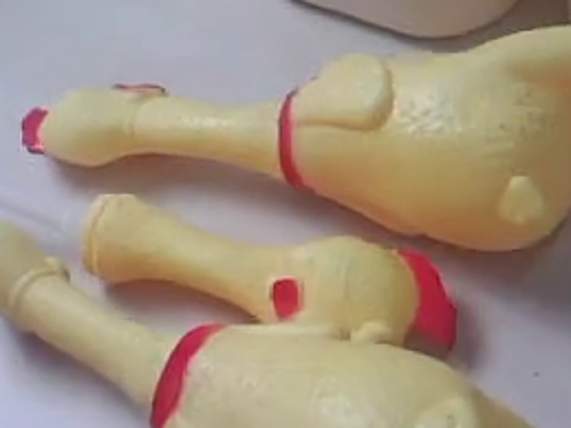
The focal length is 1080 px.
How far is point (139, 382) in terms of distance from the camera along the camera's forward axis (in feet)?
1.33

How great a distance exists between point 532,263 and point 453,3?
145 mm

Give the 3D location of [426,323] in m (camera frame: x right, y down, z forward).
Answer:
(0.056, 0.043, 0.431)

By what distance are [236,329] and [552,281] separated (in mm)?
138

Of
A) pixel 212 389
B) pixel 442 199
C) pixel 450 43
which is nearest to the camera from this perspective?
pixel 212 389

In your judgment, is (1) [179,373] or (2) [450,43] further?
(2) [450,43]

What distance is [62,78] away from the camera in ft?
1.95

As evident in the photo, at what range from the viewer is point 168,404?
39.1 cm

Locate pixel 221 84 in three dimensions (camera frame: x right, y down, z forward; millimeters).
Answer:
(-33, -67, 567)

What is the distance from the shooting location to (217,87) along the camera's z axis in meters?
0.57

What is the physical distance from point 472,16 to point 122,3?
206mm

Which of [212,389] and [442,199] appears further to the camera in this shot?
[442,199]

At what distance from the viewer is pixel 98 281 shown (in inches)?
19.58

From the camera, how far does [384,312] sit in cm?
42.7

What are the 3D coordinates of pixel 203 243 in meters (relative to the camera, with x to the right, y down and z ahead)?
(-0.035, 0.013, 0.463)

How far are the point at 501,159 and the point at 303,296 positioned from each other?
96 millimetres

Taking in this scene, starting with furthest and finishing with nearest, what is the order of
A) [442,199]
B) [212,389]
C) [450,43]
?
[450,43]
[442,199]
[212,389]

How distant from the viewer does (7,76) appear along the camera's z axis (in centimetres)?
60.4

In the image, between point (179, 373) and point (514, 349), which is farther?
point (514, 349)

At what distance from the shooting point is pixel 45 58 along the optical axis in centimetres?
60.8

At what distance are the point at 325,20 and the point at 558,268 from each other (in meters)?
0.20

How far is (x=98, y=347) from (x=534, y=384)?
0.561 feet

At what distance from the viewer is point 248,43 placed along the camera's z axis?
584mm
